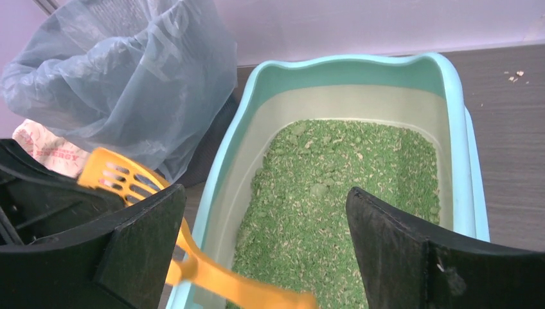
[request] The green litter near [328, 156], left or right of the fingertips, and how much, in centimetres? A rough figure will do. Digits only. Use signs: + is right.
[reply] 10
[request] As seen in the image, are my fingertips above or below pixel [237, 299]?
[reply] above
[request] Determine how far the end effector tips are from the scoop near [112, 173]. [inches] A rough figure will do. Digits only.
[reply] 7
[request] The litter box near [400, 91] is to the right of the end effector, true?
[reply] yes
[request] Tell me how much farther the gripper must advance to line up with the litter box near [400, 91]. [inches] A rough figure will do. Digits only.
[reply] 11
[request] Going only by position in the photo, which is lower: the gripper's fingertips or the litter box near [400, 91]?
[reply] the gripper's fingertips
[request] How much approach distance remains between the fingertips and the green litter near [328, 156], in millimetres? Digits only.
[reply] 225
